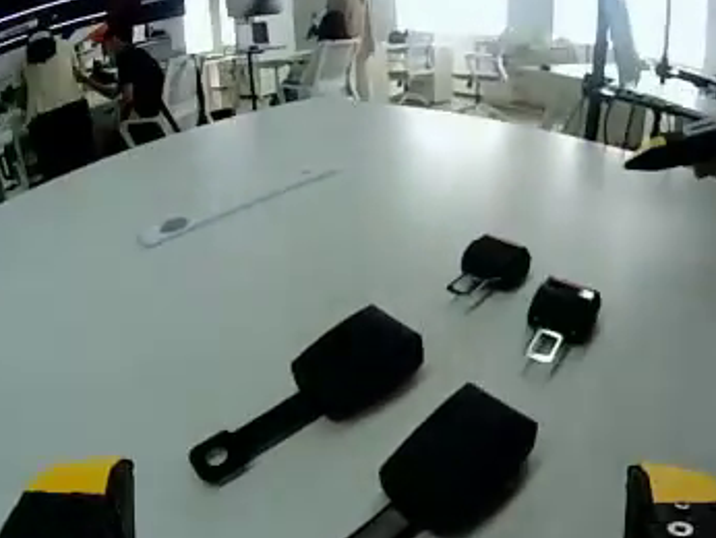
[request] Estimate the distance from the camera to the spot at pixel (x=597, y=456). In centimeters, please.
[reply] Depth: 20.4 centimetres.
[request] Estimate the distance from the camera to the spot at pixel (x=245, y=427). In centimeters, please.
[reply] Depth: 23.5 centimetres.
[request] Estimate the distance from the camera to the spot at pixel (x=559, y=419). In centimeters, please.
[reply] Depth: 23.1 centimetres.
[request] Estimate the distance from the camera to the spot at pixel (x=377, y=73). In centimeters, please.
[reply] Depth: 359.5 centimetres.
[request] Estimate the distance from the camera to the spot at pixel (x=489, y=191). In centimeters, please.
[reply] Depth: 53.6 centimetres.
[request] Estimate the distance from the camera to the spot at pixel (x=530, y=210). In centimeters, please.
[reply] Depth: 48.4 centimetres.
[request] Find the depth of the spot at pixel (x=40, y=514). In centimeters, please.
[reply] 6.4 centimetres, roughly.
